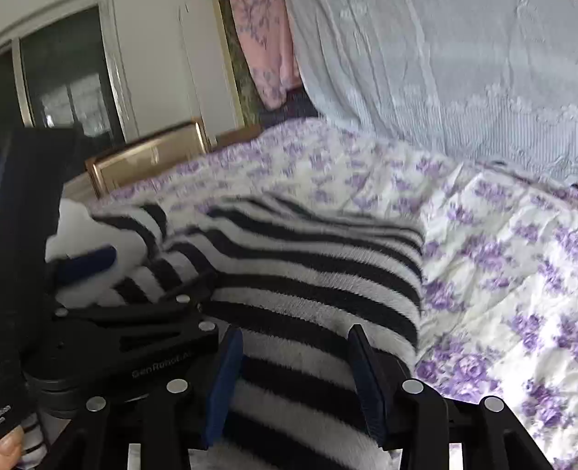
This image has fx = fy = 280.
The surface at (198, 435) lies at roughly 2.3 inches from the camera.
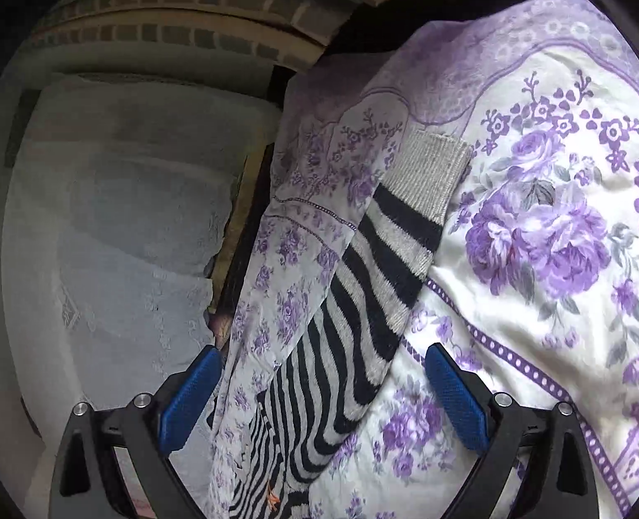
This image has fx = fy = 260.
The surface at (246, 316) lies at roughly 16.1 inches from the camera.
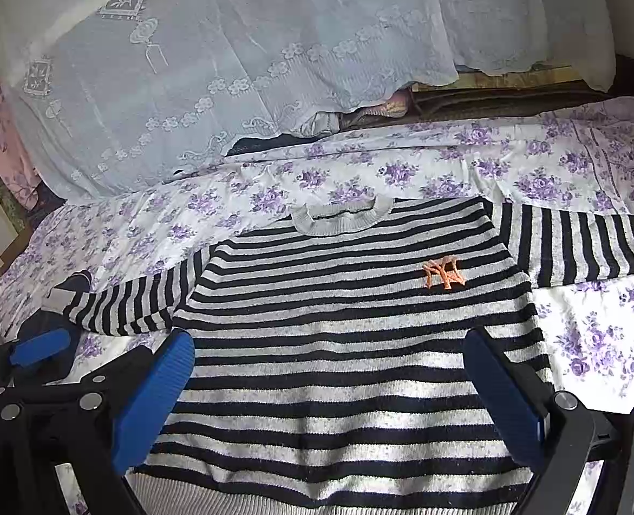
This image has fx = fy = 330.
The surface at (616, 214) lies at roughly 12.7 inches from the camera.
